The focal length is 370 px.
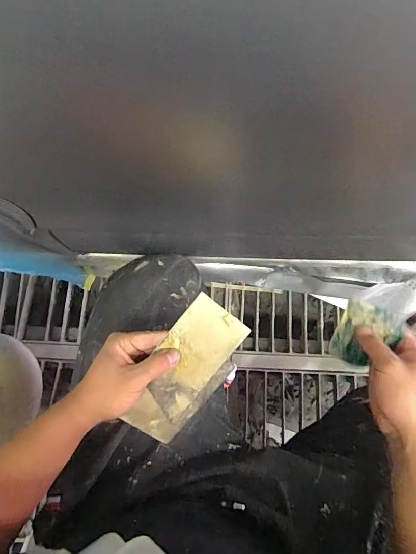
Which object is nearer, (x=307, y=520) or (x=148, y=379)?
(x=148, y=379)

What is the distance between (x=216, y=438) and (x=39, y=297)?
70.6 centimetres

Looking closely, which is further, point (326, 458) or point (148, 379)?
point (326, 458)

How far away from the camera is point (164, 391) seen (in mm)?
439

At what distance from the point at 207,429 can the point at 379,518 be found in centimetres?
22.8

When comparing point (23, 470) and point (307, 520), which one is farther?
point (307, 520)

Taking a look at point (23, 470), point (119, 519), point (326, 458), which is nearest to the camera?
point (23, 470)

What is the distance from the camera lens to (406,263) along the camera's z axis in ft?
2.084

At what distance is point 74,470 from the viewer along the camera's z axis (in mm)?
458

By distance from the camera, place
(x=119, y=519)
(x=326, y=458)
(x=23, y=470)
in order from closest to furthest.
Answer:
(x=23, y=470), (x=119, y=519), (x=326, y=458)

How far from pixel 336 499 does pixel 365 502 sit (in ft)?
0.110

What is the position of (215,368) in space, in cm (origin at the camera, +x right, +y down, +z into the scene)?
(0.8, 10.8, 43.8)

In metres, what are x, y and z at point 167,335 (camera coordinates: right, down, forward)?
(-0.048, 0.068, 0.434)

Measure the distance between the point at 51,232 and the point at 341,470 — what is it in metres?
0.509

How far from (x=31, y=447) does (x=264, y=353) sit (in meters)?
0.559

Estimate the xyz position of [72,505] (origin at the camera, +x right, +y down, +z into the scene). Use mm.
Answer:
(-159, 267, 442)

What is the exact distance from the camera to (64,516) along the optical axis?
437 millimetres

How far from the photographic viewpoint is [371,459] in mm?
487

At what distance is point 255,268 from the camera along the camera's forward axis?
0.663 metres

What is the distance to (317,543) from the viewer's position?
460 mm

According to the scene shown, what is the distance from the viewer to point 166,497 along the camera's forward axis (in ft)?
1.496

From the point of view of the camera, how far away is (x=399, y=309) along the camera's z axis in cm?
81.9

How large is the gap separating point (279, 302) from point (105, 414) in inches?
22.70
